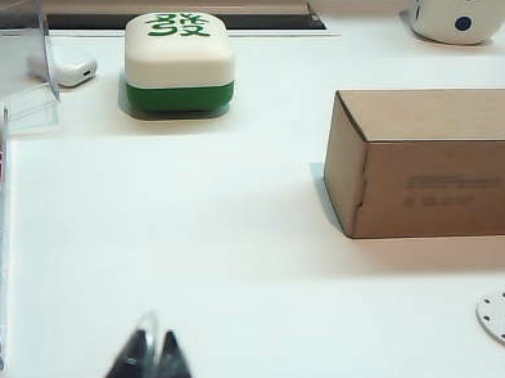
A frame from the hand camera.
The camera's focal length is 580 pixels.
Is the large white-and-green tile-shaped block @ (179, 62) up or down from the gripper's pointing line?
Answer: Down
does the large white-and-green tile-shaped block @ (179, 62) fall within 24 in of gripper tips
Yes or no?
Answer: Yes
